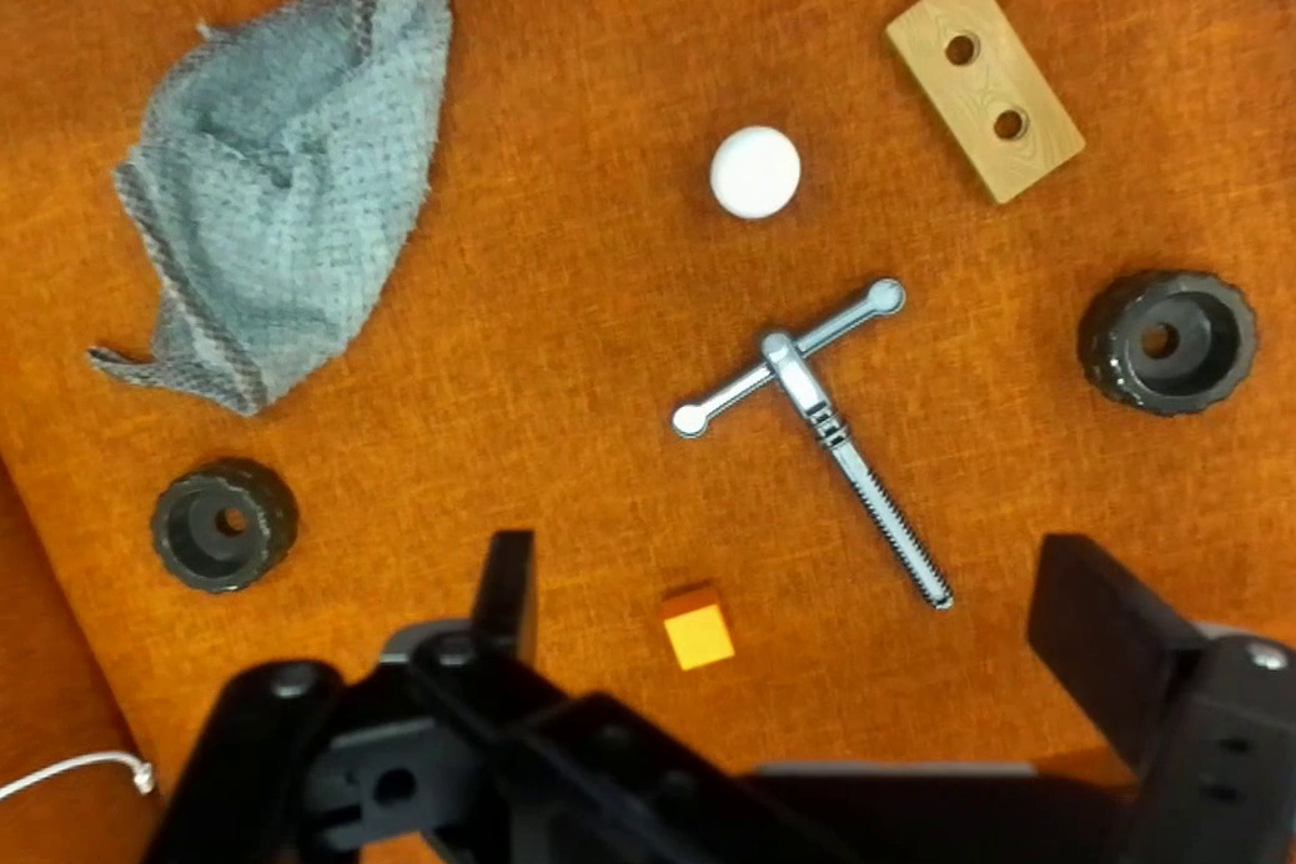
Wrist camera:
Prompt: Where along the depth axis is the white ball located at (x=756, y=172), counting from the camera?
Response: The white ball located at (x=756, y=172) sits about 0.355 metres away.

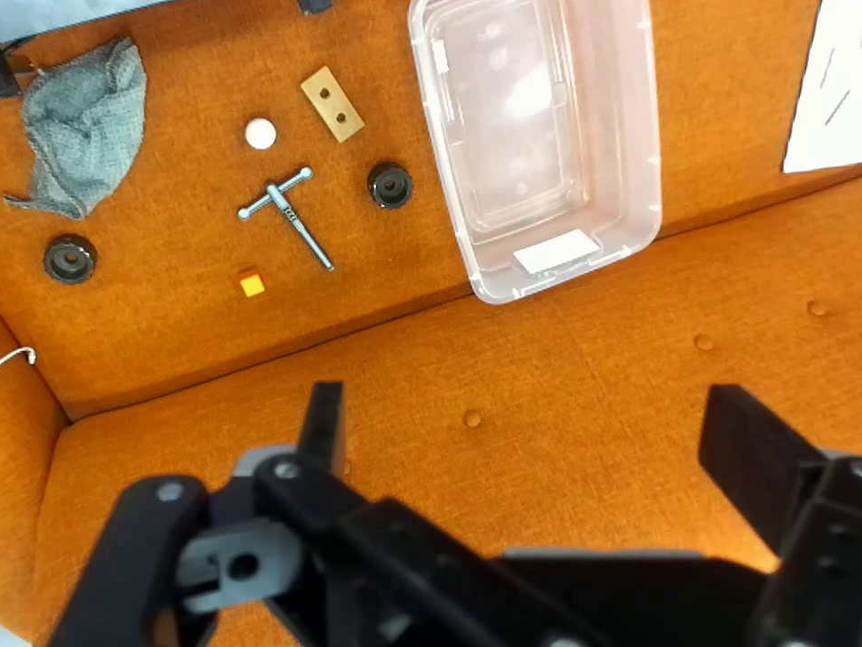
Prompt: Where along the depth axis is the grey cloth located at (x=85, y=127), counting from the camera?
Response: The grey cloth located at (x=85, y=127) sits about 0.752 metres away.

